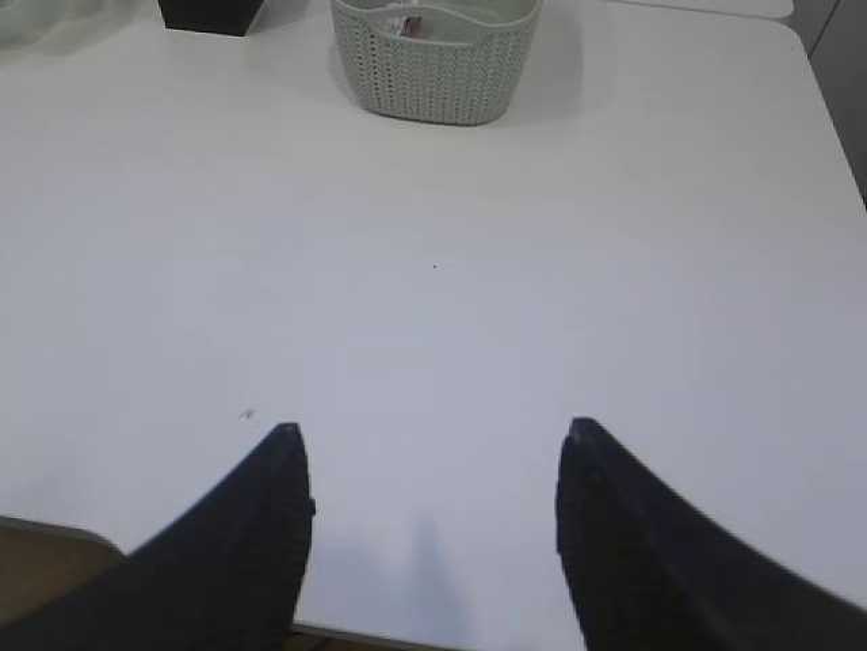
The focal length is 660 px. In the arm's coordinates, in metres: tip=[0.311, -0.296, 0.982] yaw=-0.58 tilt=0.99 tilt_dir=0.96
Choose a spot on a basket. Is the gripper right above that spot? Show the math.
Basket: at (455, 73)
Spot straight below the gripper: (401, 607)
Gap right in the image ~ 0.036 m
Gap up in the image ~ 0.346 m
Image right, in the arm's axes = (cos(yaw), sin(yaw)) = (cos(-0.58), sin(-0.58)) = (0.836, -0.548)
Image up, in the arm's axes = (-sin(yaw), cos(yaw)) = (0.548, 0.836)
Move = gap right * image right + gap up * image up = 0.036 * (0.836, -0.548) + 0.346 * (0.548, 0.836) = (0.220, 0.270) m
Target = tip + move = (0.311, -0.296) + (0.220, 0.270) = (0.531, -0.026) m
Length of the move = sqrt(0.220**2 + 0.270**2) = 0.348 m
Lined up (within 0.02 m)? 0.348 >= 0.02, so no
